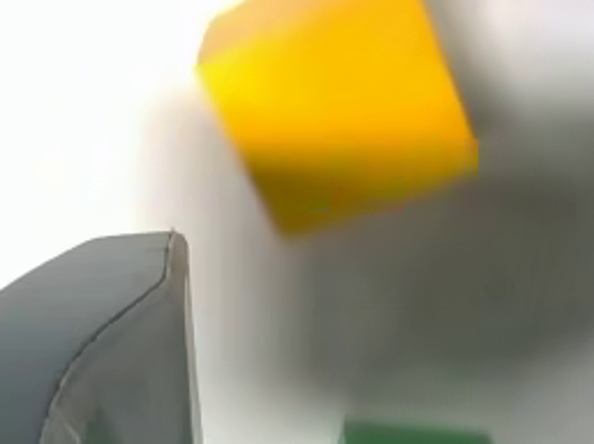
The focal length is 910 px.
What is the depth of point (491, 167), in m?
0.207
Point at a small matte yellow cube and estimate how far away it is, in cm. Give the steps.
Location: (329, 82)
Edges: (231, 136), (438, 46)
Size in pixels = sqrt((438 - 231)^2 + (136 - 46)^2) = 226 px
Physical size ≈ 3.9 cm
Distance = focal length * physical size / size in pixels = 910 * 3.9 / 226 = 15.7 cm
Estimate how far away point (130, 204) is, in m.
0.223
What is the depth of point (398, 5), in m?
0.151
